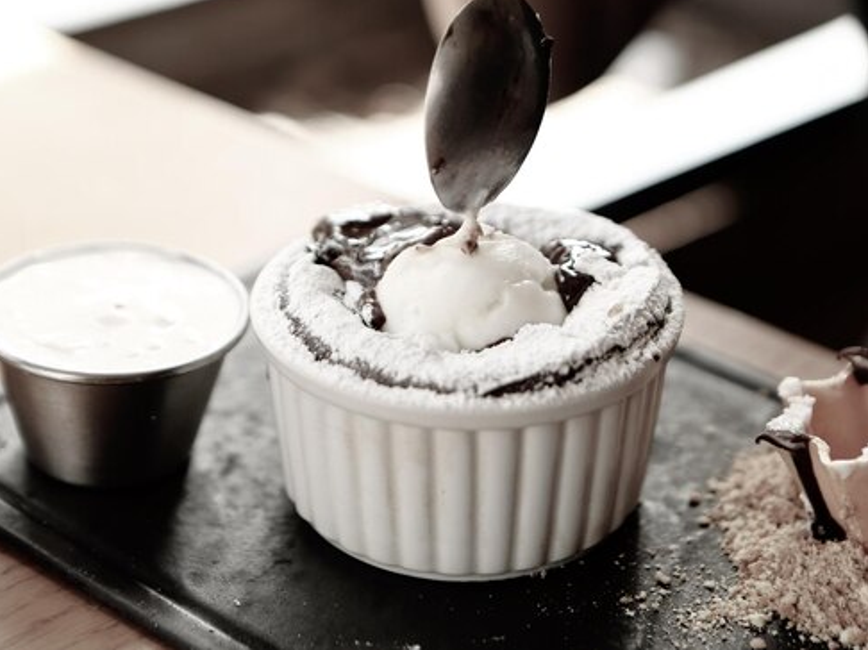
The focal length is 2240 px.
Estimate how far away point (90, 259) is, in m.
0.563
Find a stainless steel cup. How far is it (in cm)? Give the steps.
Location: (109, 409)
Endpoints: (13, 413), (206, 402)
Size in pixels = √((206 - 13)² + (413 - 402)²) = 193 px
Actual size ≈ 4.5 cm
Distance = focal length · actual size / size in pixels = 2240 · 4.5 / 193 = 52.2 cm
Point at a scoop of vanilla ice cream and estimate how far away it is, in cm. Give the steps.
Location: (468, 291)
Endpoints: (379, 299), (554, 284)
Size in pixels = √((554 - 379)² + (299 - 284)²) = 176 px
Actual size ≈ 3.9 cm
Distance = focal length · actual size / size in pixels = 2240 · 3.9 / 176 = 49.6 cm
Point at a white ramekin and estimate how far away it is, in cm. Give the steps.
Location: (463, 452)
Endpoints: (281, 449), (649, 452)
Size in pixels = √((649 - 281)² + (452 - 449)²) = 368 px
Actual size ≈ 8.2 cm
Distance = focal length · actual size / size in pixels = 2240 · 8.2 / 368 = 49.9 cm
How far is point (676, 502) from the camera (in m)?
0.539
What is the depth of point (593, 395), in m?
0.487
